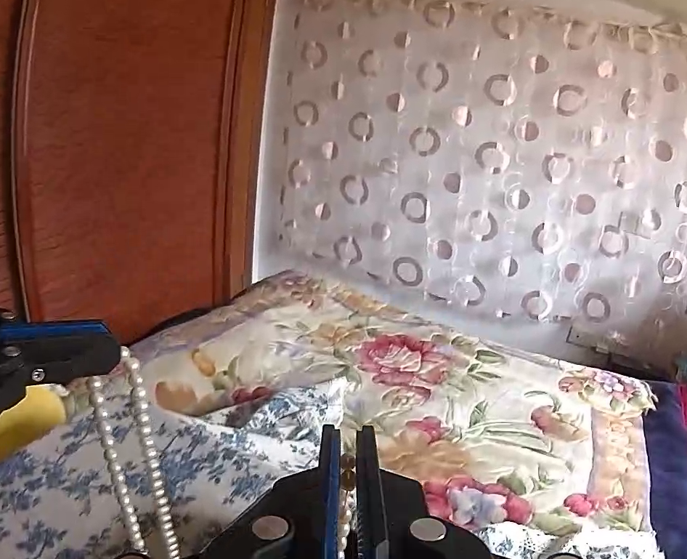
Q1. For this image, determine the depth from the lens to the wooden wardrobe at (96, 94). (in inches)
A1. 34.2 in.

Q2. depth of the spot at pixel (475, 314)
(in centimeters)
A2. 211.8 cm.

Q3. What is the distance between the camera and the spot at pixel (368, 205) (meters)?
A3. 2.212 m.

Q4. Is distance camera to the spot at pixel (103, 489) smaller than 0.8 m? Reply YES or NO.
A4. YES.

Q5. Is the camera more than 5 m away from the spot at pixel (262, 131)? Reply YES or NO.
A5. NO.

